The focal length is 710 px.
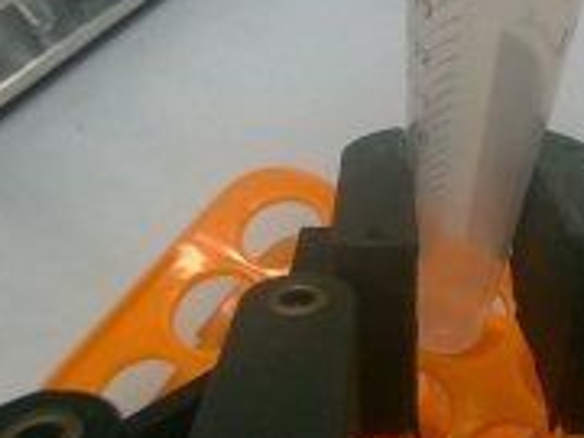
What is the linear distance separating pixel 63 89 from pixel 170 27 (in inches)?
1.87

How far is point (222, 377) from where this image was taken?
0.065 metres

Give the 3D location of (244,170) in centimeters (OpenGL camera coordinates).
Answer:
(-1.4, 1.6, -23.7)

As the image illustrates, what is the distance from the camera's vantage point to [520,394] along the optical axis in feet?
0.403

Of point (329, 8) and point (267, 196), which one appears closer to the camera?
point (267, 196)

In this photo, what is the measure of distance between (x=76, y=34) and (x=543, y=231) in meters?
0.236

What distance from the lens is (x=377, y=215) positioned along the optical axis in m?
0.081

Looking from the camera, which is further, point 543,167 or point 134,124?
point 134,124

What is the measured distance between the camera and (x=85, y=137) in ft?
0.861

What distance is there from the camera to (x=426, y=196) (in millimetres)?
86

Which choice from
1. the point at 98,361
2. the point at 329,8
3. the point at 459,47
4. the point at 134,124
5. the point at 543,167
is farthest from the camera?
the point at 329,8

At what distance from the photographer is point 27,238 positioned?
9.41 inches

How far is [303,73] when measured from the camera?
0.261 metres

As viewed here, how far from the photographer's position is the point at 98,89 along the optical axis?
0.907 ft

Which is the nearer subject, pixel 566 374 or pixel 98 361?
pixel 566 374

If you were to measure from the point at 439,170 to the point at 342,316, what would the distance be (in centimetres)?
2.2

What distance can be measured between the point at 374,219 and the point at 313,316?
15 millimetres

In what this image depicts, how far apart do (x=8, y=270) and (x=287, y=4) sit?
14.4 cm

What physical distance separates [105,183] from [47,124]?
0.136 ft

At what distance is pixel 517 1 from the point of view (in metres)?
0.059

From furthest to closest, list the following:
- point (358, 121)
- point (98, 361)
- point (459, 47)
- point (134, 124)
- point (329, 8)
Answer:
point (329, 8)
point (134, 124)
point (358, 121)
point (98, 361)
point (459, 47)

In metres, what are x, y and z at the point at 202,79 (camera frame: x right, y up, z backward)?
(-0.032, 0.052, -0.269)

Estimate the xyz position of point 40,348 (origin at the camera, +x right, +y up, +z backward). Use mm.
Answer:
(-69, -36, -212)
